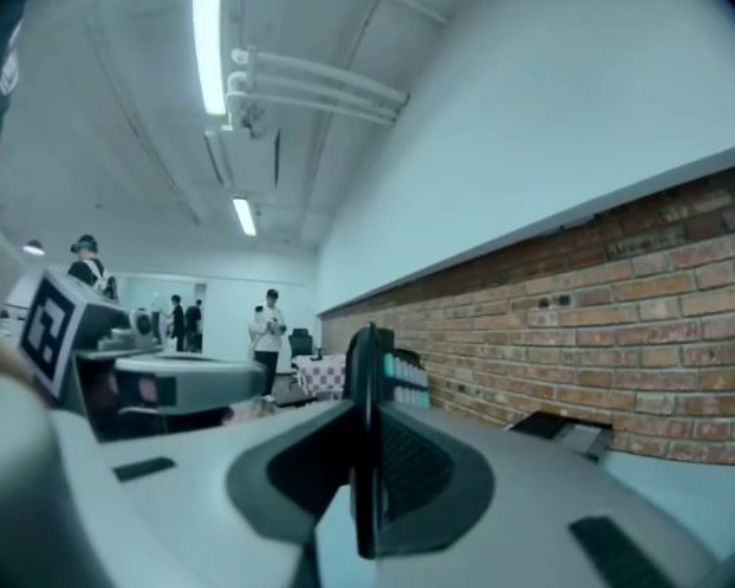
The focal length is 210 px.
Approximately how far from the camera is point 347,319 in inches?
103.37

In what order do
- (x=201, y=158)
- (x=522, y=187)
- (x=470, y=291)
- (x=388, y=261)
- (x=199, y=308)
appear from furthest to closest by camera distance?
(x=199, y=308), (x=201, y=158), (x=388, y=261), (x=470, y=291), (x=522, y=187)

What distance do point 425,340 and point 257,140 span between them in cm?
218.1

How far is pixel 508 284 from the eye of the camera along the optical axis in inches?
26.94

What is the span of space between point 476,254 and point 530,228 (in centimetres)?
25.9

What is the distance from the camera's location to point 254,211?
2.967m

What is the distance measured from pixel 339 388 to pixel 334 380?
9.6 cm

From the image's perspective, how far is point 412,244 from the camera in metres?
1.084

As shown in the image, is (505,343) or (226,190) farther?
(226,190)

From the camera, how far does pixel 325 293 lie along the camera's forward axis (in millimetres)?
3409

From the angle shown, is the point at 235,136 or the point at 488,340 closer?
the point at 488,340

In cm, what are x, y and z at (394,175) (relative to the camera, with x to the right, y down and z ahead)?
(18.8, -83.1, 133.6)

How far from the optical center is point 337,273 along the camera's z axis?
2671 millimetres

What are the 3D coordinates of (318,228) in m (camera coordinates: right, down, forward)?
(-0.972, -1.305, 3.951)

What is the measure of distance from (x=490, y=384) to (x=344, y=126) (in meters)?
2.425

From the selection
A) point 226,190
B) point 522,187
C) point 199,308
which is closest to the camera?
point 522,187

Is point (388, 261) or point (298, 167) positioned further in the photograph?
point (298, 167)

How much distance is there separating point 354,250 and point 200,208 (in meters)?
3.661

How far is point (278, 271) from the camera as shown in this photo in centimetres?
434.9

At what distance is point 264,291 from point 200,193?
7.514 feet

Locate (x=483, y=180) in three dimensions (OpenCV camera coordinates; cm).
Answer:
(42.4, -41.8, 65.2)

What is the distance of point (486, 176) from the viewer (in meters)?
0.637

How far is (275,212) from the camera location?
352.8 cm
